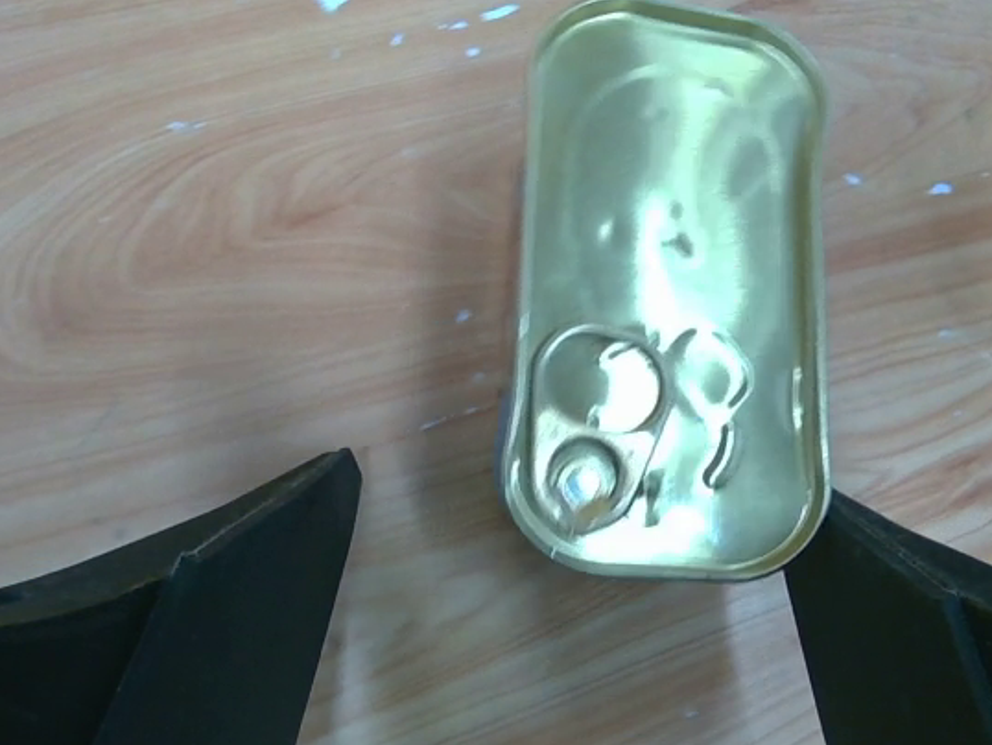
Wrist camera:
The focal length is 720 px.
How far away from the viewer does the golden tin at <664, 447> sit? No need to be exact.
4 in
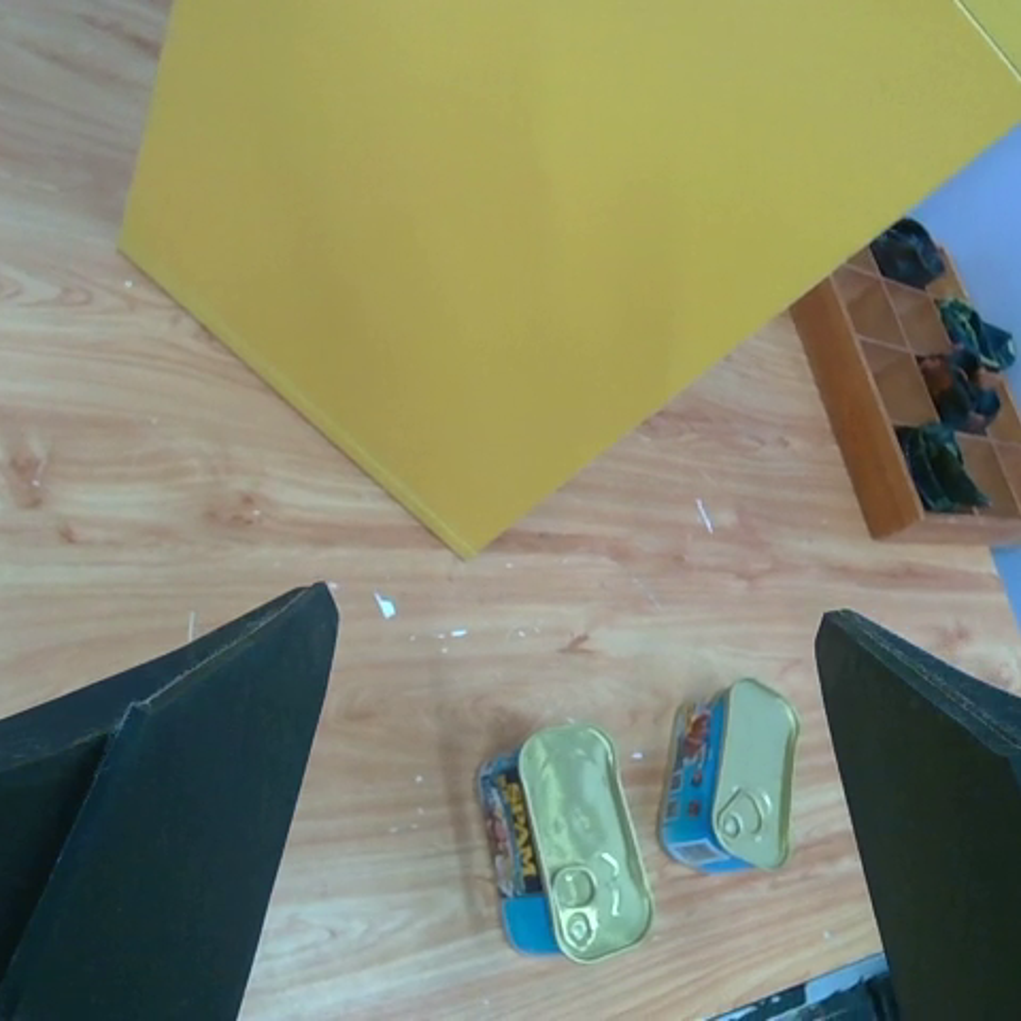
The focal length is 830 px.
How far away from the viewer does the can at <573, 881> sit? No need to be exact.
14 in
